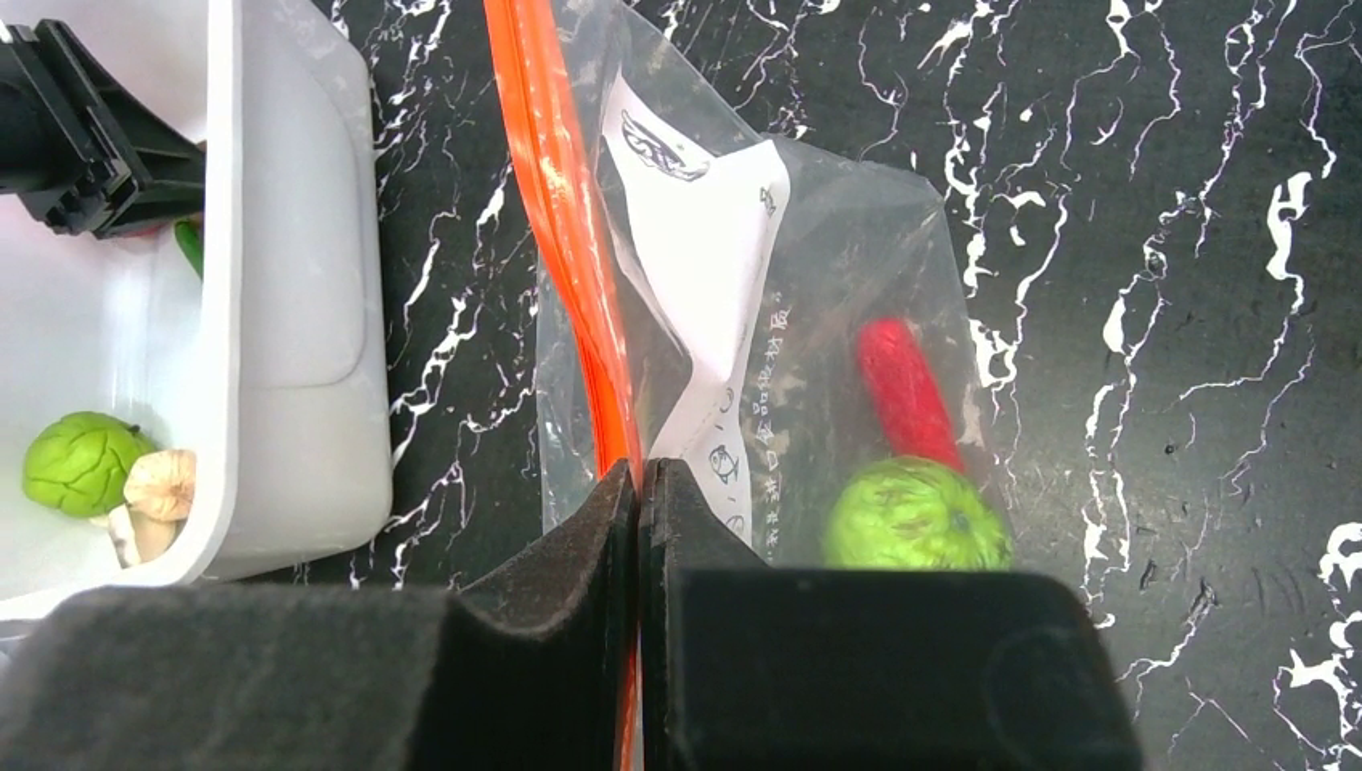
farther from camera (the zipper vs the zip-top bag) = the zip-top bag
width (the chili) = 33 mm
the chili depth = 346 mm
spatial distance the zipper at (564, 211) to the chili at (905, 391) = 257 mm
the chili length estimate = 77 mm
